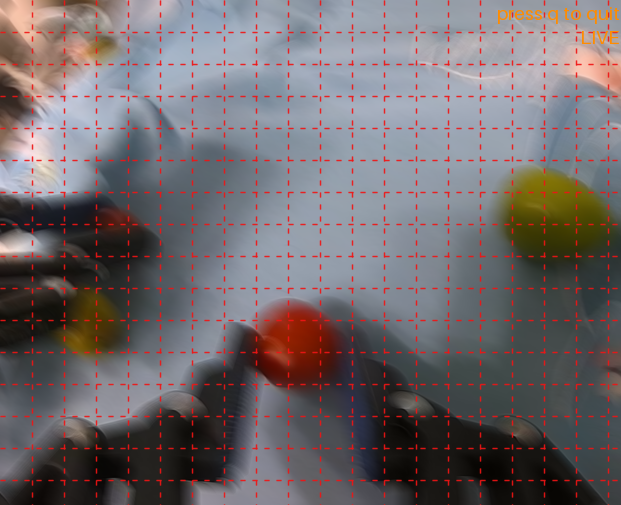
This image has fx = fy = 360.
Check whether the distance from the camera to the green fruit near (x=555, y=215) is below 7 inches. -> Yep
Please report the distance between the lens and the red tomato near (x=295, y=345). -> 4 inches
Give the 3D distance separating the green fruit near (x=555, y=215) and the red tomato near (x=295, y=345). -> 4 inches
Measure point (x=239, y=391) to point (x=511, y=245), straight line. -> 4 inches
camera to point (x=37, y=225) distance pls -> 6 inches
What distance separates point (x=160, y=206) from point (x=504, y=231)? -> 7 inches
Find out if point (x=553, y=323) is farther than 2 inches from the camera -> Yep
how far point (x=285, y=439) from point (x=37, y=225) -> 6 inches
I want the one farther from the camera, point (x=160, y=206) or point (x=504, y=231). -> Point (x=160, y=206)
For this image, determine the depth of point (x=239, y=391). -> 3 inches
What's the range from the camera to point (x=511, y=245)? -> 5 inches
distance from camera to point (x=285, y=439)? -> 5 inches
